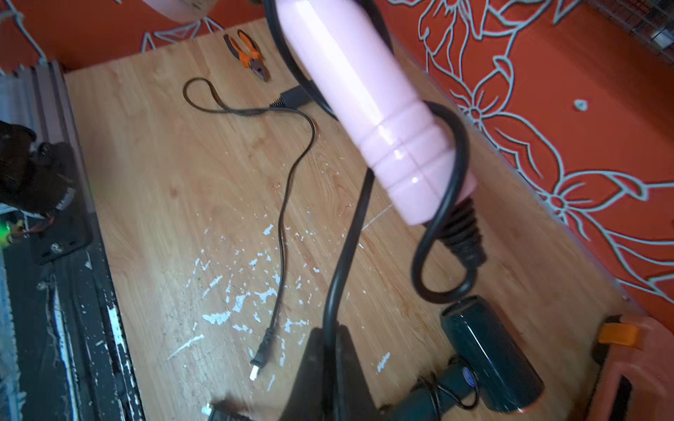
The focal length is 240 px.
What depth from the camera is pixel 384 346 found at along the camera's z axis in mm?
347

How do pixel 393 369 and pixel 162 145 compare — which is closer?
pixel 393 369

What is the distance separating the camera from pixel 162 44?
1.863 feet

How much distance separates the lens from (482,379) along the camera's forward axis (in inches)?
11.67

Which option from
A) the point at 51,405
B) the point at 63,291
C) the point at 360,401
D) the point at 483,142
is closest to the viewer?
the point at 360,401

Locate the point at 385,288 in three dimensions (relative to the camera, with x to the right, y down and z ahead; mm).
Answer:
(90, 124, 378)

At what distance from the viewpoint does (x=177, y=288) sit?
35.3 cm

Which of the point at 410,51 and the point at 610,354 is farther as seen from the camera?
the point at 410,51

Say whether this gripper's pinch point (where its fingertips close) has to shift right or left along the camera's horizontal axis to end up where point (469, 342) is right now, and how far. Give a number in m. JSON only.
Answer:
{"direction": "right", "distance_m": 0.182}

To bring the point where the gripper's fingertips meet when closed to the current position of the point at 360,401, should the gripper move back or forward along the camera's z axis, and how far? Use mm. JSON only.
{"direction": "back", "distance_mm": 35}

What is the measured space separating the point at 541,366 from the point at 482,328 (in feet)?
0.50

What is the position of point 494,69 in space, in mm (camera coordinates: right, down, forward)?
(328, -250, 467)

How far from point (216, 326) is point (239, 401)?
0.311 ft

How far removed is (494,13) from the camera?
1.410ft

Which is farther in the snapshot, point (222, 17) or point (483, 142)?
point (222, 17)

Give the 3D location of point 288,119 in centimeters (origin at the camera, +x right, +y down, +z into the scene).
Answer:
(-8.6, -16.5, 48.7)

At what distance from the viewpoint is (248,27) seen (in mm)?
578

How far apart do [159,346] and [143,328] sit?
0.03m

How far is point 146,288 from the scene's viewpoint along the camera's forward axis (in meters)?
0.35

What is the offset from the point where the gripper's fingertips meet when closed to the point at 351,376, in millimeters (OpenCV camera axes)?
(6, -5, -27)

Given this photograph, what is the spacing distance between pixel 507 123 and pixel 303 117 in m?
0.42

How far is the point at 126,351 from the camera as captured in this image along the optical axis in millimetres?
323

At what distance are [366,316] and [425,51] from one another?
0.58 meters

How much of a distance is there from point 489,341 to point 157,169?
1.874ft

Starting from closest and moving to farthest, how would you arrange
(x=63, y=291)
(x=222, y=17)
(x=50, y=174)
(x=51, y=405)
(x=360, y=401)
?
(x=360, y=401) → (x=51, y=405) → (x=63, y=291) → (x=50, y=174) → (x=222, y=17)

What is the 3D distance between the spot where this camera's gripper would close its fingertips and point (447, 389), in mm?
295

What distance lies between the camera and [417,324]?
1.186ft
